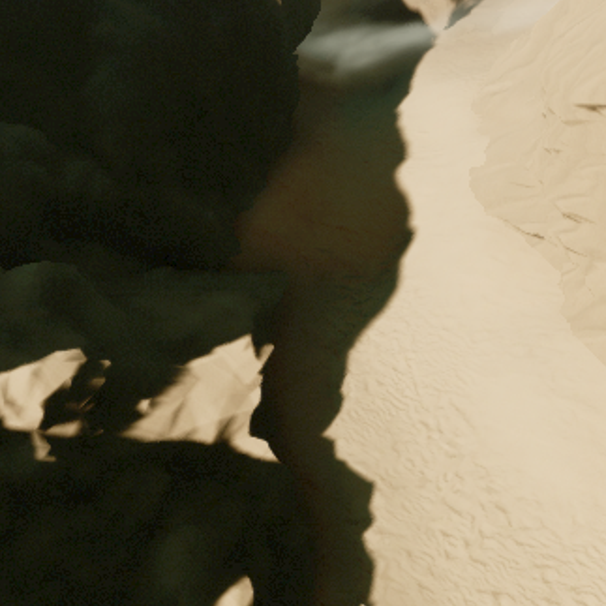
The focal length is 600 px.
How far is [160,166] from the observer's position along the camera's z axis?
80.4ft

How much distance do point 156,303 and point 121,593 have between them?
905 cm

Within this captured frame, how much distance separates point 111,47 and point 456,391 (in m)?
19.2

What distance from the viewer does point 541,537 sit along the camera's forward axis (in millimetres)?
14807

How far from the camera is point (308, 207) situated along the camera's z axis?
84.7 feet

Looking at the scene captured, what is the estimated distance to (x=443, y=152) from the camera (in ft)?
82.1

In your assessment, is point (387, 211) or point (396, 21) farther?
point (396, 21)

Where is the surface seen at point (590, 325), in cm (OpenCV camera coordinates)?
(830, 63, 1687)

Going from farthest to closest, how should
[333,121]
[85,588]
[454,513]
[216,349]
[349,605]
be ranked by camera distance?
[333,121]
[216,349]
[454,513]
[349,605]
[85,588]

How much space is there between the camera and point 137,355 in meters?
16.5

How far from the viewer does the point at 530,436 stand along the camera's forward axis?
643 inches

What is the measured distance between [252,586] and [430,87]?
2373 centimetres

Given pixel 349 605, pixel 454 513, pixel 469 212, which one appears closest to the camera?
pixel 349 605

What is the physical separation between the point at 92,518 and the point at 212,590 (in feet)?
9.35

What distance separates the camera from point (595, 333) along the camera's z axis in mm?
16636

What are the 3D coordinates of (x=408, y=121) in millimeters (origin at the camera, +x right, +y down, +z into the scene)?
(5047, -8680, 27915)

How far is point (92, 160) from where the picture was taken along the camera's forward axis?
79.8ft

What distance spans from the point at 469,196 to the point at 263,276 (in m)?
8.35

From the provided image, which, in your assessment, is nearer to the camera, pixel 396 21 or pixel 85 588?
pixel 85 588

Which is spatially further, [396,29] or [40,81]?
[396,29]

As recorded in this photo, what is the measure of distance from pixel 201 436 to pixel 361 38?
97.9ft

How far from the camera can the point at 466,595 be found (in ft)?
47.2

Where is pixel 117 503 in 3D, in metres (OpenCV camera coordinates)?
(-3.96, 4.30, 13.40)
